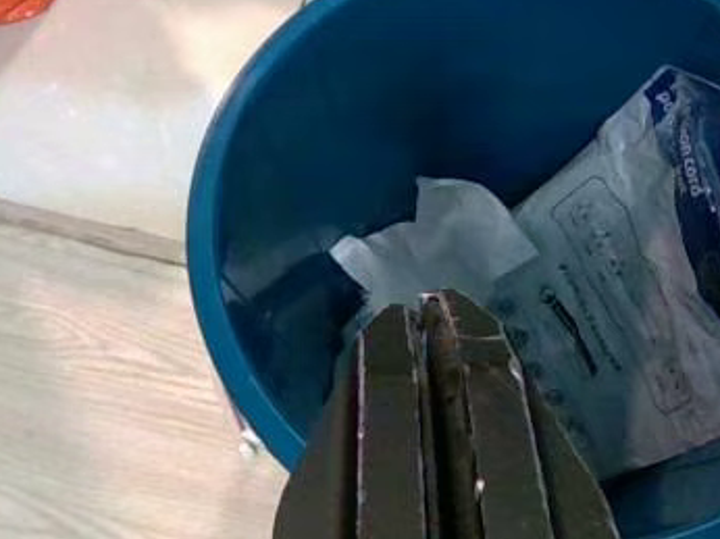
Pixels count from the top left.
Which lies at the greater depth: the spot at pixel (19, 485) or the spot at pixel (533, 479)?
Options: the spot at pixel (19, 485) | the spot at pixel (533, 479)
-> the spot at pixel (19, 485)
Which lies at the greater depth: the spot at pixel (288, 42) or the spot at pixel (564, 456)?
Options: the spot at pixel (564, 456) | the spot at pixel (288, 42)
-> the spot at pixel (288, 42)
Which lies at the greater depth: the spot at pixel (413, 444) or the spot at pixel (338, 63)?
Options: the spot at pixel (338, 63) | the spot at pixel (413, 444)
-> the spot at pixel (338, 63)
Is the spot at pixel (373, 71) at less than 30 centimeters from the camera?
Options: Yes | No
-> No
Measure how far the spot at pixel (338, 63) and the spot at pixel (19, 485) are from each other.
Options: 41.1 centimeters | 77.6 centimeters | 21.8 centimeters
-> 41.1 centimeters
